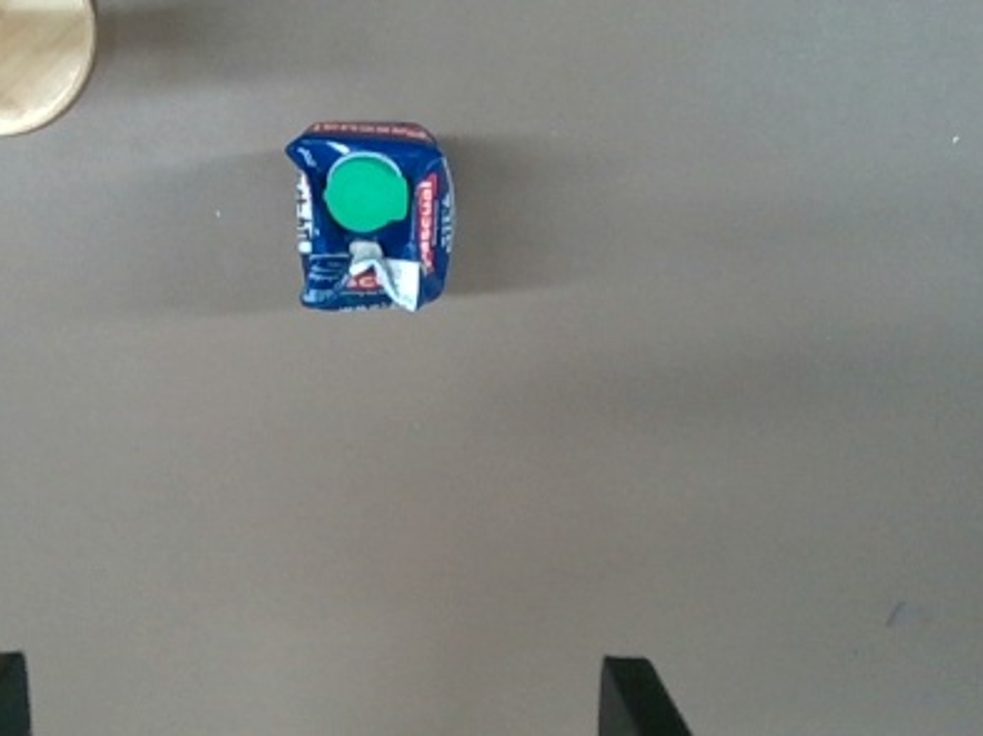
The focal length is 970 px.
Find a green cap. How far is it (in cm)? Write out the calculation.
Position in the image: (370, 195)
Opposite edges: (328, 208), (403, 174)
Span in pixels = √((403 − 328)² + (208 − 174)²) = 82 px
Physical span ≈ 3.4 cm
Depth = focal length × physical span ÷ span in pixels = 970 × 3.4 ÷ 82 = 40.2 cm
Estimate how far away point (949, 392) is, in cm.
60.1
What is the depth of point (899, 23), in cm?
56.1
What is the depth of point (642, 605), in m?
0.635
